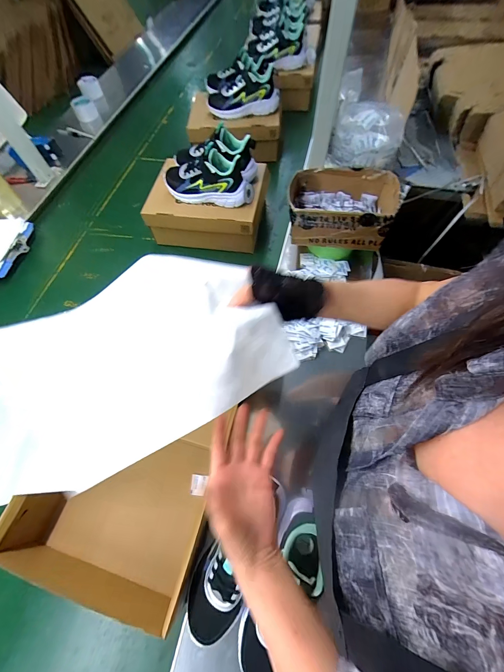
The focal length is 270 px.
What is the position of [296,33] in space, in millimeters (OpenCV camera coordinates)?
(174, -1201, 1100)

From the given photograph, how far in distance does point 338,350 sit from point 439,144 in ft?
2.77

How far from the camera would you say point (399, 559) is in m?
0.18

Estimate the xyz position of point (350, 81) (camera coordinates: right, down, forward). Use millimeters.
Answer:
(203, -525, 574)

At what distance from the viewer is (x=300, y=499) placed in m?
0.46

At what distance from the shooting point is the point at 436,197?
2.813 ft

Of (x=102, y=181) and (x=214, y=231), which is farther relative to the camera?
(x=102, y=181)

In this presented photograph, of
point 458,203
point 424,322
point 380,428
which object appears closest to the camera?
point 380,428

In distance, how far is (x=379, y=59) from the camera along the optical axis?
6.052 ft

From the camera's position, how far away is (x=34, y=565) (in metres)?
0.40

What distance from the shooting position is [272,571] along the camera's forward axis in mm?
268

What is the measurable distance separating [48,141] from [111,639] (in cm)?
141.2

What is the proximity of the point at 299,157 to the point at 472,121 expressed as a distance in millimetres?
551

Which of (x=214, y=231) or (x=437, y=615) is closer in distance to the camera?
(x=437, y=615)

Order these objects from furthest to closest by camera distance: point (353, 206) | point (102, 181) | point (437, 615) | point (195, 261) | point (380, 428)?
1. point (102, 181)
2. point (353, 206)
3. point (195, 261)
4. point (380, 428)
5. point (437, 615)

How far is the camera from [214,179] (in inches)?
26.33

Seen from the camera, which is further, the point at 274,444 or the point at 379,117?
the point at 379,117

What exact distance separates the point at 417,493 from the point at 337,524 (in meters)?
0.10

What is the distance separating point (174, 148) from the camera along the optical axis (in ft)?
3.90

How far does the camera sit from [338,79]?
66.1 centimetres

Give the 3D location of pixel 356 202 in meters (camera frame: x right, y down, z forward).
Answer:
(0.274, -0.352, 0.730)

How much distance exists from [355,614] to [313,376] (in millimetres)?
575

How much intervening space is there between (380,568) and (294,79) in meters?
1.49
